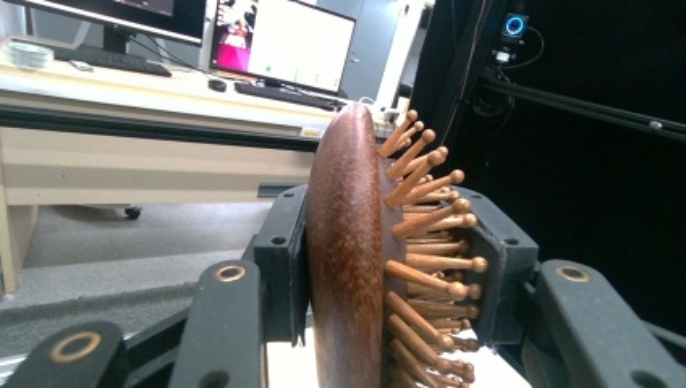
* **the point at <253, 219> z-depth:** 77.5 in.
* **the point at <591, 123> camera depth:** 41.9 in.
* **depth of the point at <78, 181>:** 44.2 in.
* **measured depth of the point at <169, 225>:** 67.2 in.
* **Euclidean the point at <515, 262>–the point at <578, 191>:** 50.0 in.
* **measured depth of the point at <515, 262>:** 3.1 in.
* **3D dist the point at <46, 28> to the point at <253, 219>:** 48.6 in.
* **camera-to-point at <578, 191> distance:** 44.3 in.
